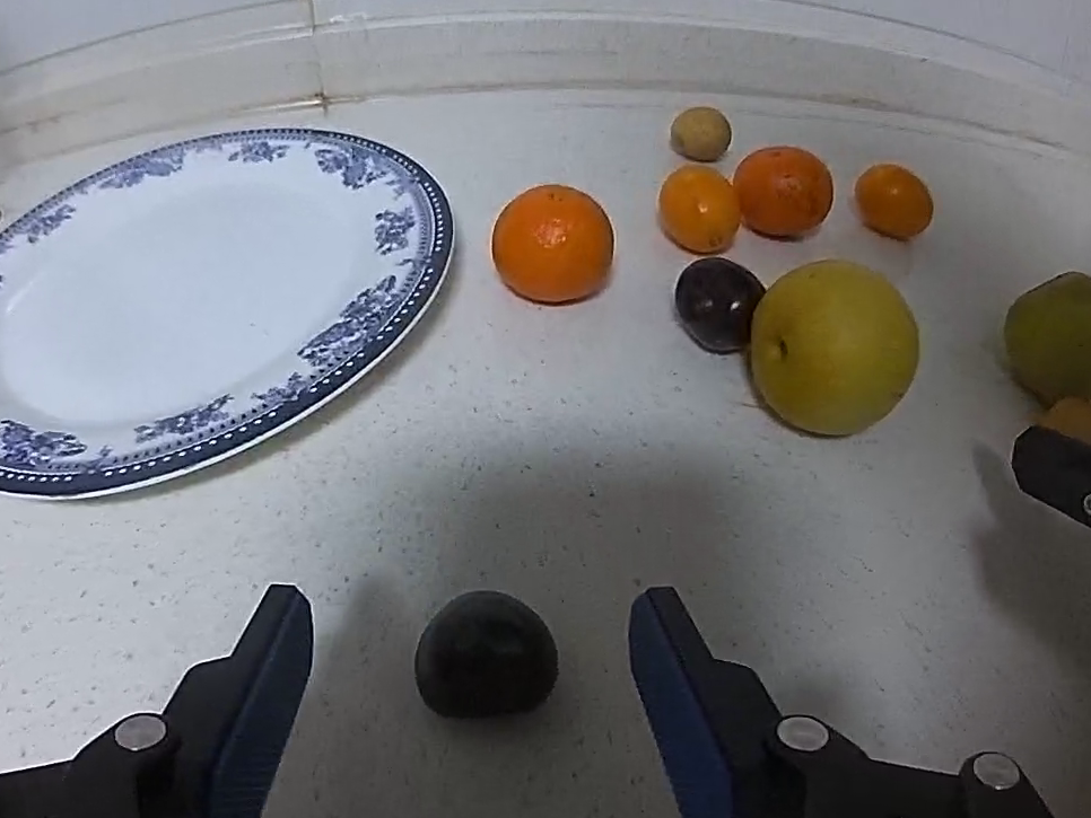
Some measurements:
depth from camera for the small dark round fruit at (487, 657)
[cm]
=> approx. 12.5 centimetres
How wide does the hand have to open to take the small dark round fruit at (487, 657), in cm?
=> approx. 2.7 centimetres
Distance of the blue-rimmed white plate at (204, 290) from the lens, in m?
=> approx. 0.235 metres
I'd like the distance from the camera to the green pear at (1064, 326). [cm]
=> approx. 16.6 centimetres
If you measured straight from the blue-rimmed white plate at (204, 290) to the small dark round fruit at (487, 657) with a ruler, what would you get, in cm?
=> approx. 17.4 centimetres
